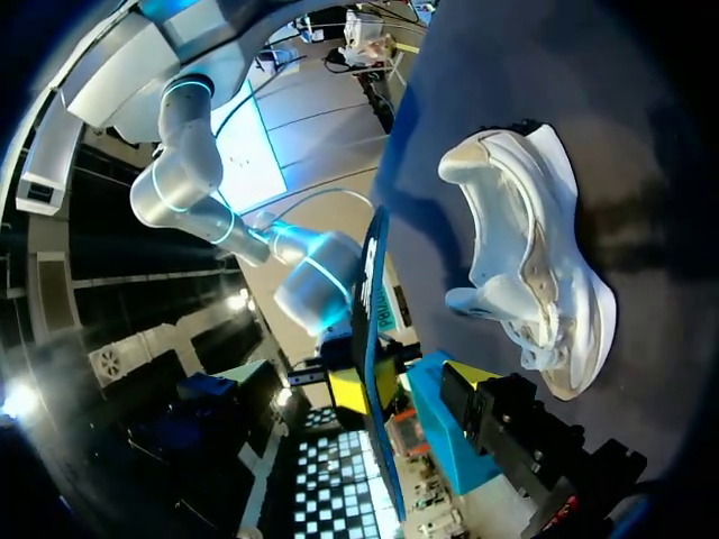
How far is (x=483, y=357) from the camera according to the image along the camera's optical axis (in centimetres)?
44.4

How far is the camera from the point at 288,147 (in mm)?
2027

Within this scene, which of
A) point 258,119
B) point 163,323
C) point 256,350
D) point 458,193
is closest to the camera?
point 458,193

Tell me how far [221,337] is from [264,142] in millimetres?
5272

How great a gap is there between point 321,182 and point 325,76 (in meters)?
1.350

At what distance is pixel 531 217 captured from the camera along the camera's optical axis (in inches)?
5.04

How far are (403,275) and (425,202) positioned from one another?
0.450 metres

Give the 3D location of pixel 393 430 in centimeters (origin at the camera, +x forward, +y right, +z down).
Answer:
(306.8, 55.8, 239.6)

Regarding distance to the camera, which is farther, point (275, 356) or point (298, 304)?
point (275, 356)

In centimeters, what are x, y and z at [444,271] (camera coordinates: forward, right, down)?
(53.2, 20.4, -1.0)

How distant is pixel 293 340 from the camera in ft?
7.876

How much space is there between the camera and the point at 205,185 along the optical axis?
12.13 inches

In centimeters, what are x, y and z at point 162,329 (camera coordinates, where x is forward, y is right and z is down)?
(335.4, -377.5, 105.1)

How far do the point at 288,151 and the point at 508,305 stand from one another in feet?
7.865

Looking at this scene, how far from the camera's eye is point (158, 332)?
323.8 cm

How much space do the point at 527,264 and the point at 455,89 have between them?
0.891ft

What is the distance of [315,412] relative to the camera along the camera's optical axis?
6.485 metres

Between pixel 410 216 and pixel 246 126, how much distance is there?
159.5 centimetres

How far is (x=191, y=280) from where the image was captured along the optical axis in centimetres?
463.0

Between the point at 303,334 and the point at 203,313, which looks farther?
the point at 203,313

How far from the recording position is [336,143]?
6.857 ft

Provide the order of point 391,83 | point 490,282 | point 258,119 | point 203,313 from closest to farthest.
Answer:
point 490,282 → point 258,119 → point 391,83 → point 203,313

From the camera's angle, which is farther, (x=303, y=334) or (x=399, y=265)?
(x=303, y=334)
